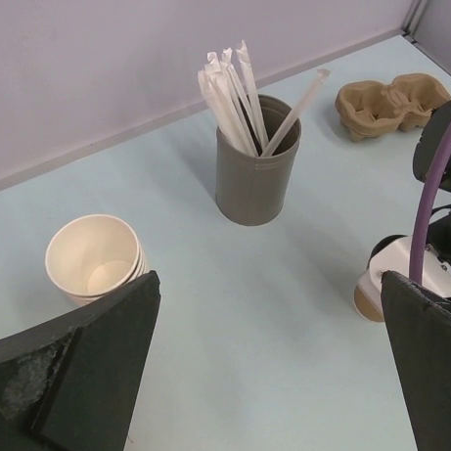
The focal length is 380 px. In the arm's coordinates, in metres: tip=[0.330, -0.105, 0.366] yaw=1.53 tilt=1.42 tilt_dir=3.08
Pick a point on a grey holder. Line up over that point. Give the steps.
Grey holder: at (251, 183)
Going straight down, the gripper lands at: (239, 405)
Offset right in the image ≈ 0.002 m
Offset up in the image ≈ 0.244 m
Image right, in the arm's axes = (cos(yaw), sin(yaw)) = (cos(1.53), sin(1.53)) = (0.041, 0.999)
Image up, in the arm's axes = (-sin(yaw), cos(yaw)) = (-0.999, 0.041)
Move = offset right × image right + offset up × image up = 0.002 × (0.041, 0.999) + 0.244 × (-0.999, 0.041) = (-0.244, 0.012) m
Target = tip + move = (0.330, -0.105) + (-0.244, 0.012) = (0.086, -0.093) m
Length of the move = √((-0.244)² + 0.012²) = 0.244 m
Already lined up (within 0.02 m)? 0.244 ≥ 0.02, so no
